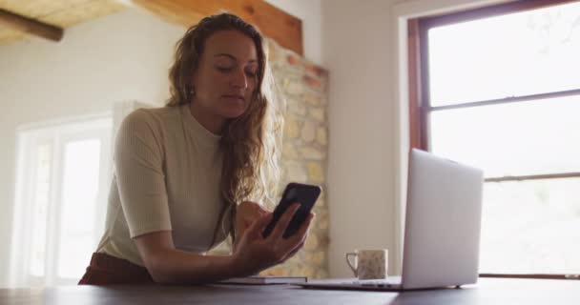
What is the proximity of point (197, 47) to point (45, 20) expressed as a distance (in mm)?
3555

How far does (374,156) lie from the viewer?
389cm

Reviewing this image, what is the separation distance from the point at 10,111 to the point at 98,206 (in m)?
1.64

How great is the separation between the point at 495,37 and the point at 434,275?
2839 mm

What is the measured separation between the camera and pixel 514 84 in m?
3.63

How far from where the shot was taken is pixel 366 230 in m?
3.84

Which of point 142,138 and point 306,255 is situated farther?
point 306,255

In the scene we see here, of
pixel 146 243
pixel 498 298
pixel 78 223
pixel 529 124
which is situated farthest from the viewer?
pixel 78 223

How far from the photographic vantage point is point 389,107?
3.87 metres

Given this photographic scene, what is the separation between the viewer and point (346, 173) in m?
3.98

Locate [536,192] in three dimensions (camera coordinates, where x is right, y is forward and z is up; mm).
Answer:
(1405, 3461, -226)

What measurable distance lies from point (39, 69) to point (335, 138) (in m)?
2.66

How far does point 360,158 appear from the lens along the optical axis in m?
3.94

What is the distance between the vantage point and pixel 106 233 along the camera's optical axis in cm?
158

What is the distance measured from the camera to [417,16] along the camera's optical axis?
12.8 ft

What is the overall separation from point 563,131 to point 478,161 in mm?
500

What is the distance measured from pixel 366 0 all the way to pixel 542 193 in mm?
1665

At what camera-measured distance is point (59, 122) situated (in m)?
4.85

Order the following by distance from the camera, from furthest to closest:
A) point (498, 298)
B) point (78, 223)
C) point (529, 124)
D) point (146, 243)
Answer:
point (78, 223) → point (529, 124) → point (146, 243) → point (498, 298)

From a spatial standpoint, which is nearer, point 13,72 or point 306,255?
point 306,255

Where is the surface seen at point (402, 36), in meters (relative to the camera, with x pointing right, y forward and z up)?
(0.72, 3.90, 0.74)

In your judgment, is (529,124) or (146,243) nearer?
(146,243)

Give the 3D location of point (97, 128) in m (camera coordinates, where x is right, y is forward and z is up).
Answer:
(-1.49, 4.71, 0.19)
